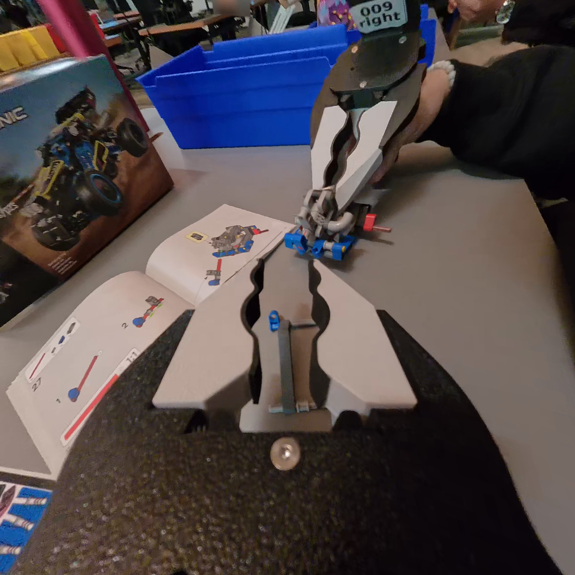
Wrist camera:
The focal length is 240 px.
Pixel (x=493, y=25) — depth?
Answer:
It's about 2774 millimeters away.
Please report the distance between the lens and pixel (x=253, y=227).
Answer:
Depth: 271 millimeters.
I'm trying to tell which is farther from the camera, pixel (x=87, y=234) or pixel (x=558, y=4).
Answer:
Pixel (x=558, y=4), I'd say.
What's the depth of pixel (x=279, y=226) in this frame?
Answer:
Depth: 269 millimeters.
